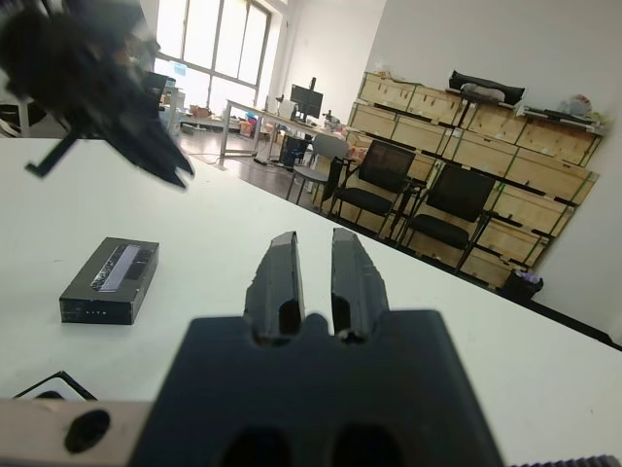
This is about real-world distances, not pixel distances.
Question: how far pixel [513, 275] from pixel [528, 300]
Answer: Approx. 22.5 centimetres

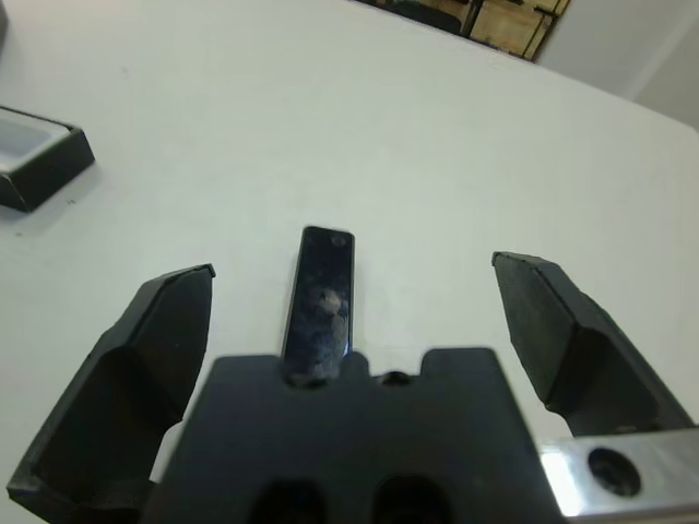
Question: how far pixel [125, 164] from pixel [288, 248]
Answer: Approx. 11.2 centimetres

